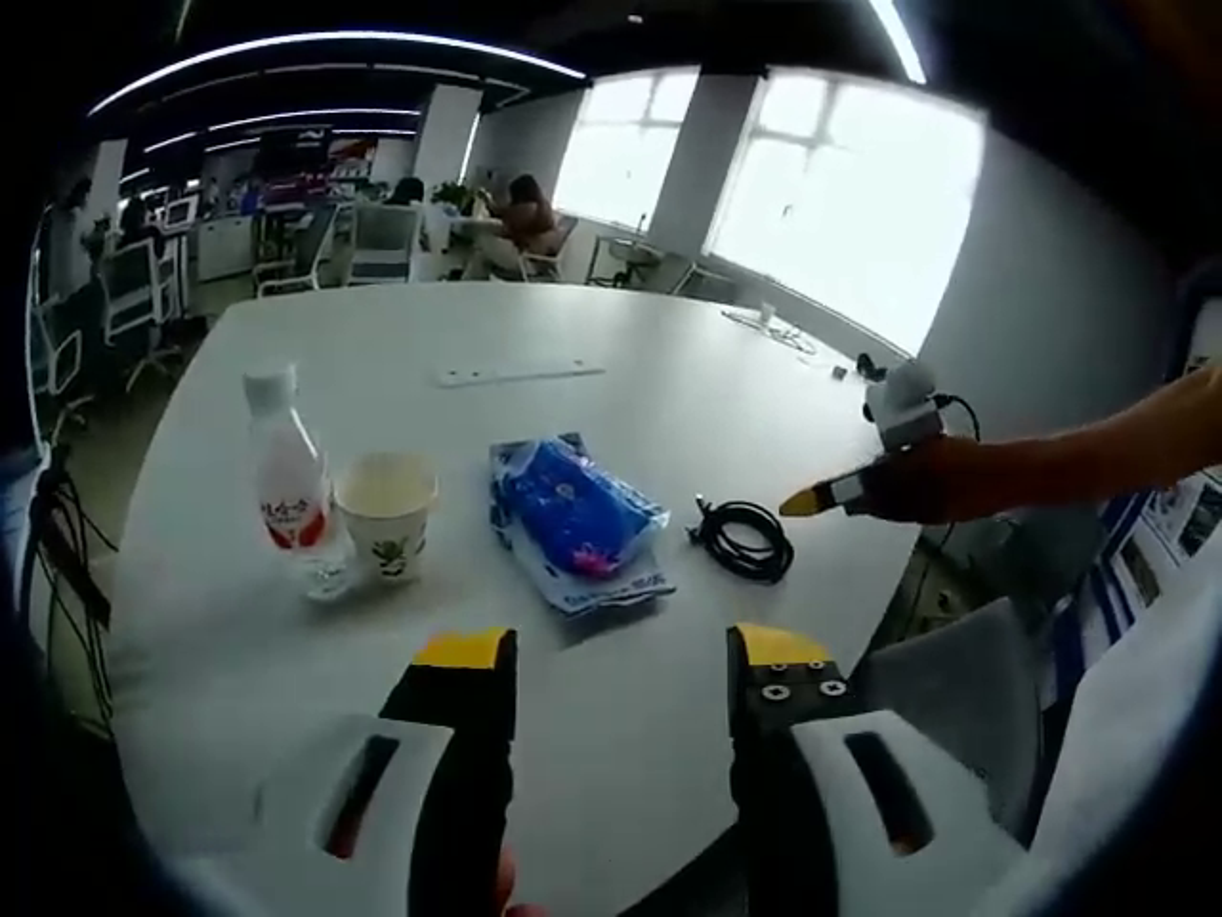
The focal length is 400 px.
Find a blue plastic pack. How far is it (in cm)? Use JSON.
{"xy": [587, 520], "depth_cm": 34.4}
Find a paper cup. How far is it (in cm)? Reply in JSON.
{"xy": [388, 488], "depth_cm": 25.7}
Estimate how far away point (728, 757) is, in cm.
21.6
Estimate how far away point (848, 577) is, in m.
0.405
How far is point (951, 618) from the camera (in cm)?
141.2
